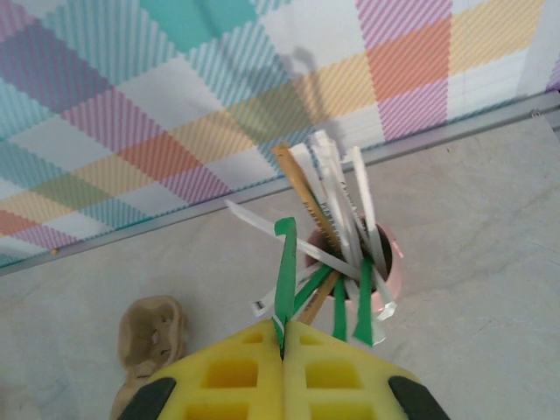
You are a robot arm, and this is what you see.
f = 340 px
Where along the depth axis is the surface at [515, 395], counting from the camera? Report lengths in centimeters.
The camera sees the surface at [515, 395] at a depth of 34.7 cm.
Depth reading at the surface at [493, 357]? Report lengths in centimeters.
Looking through the camera, the surface at [493, 357] is about 36.4 cm away.
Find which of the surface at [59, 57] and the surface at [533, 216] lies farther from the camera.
Between the surface at [59, 57] and the surface at [533, 216], the one lying at greater depth is the surface at [533, 216].
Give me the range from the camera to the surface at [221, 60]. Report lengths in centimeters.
The camera is separated from the surface at [221, 60] by 36.0 cm.
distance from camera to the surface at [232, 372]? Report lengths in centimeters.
In this image, the depth of the surface at [232, 372] is roughly 7.0 cm.
